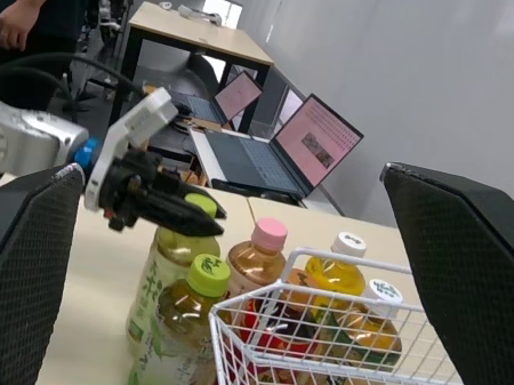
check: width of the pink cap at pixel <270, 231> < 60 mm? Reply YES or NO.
YES.

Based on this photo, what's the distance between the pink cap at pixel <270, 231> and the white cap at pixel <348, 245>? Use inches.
2.9

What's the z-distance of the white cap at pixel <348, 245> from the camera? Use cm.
34.4

